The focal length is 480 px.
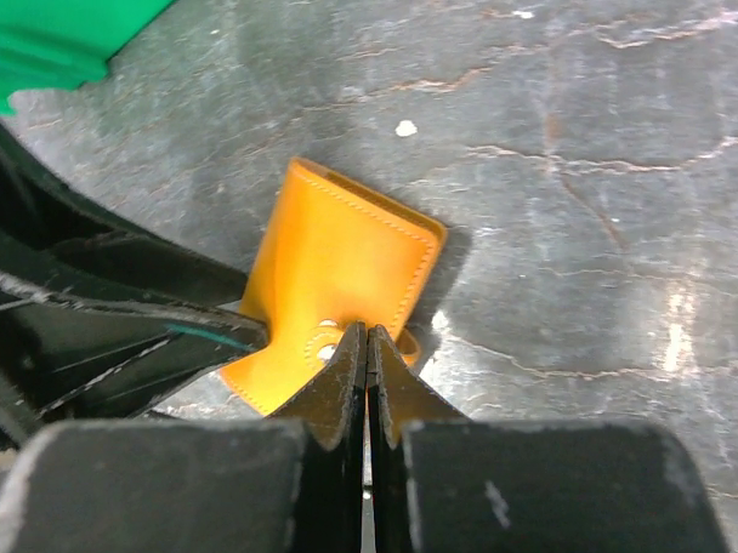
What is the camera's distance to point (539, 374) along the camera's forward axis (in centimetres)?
16.9

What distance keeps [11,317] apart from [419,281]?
0.129 m

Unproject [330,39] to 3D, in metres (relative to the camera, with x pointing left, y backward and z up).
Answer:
(0.016, -0.198, 0.099)

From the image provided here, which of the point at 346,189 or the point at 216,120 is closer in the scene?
the point at 346,189

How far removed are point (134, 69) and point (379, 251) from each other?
0.183m

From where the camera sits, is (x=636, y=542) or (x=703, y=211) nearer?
(x=636, y=542)

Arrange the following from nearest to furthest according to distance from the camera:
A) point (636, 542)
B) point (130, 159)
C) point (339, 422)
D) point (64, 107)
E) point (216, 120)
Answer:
point (636, 542)
point (339, 422)
point (216, 120)
point (130, 159)
point (64, 107)

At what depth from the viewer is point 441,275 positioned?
18.3cm

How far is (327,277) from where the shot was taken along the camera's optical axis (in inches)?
7.21

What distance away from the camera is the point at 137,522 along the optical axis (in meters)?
0.030

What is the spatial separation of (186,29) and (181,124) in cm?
4.5

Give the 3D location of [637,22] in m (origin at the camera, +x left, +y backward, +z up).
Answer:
(-0.084, -0.148, 0.080)

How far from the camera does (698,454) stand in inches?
5.84

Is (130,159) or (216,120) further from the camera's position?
(130,159)

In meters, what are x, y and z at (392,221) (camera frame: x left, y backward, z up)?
(-0.008, -0.169, 0.020)

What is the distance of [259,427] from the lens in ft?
0.113

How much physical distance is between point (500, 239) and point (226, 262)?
0.133m

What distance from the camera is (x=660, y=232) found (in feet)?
0.489

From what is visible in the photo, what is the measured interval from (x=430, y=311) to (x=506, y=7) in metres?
0.112

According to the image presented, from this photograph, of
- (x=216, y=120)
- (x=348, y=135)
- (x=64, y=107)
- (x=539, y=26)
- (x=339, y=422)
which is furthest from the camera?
(x=64, y=107)

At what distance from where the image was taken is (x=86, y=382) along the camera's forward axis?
163 millimetres

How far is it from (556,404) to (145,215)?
22.3 cm

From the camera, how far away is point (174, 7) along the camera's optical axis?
23.7 centimetres
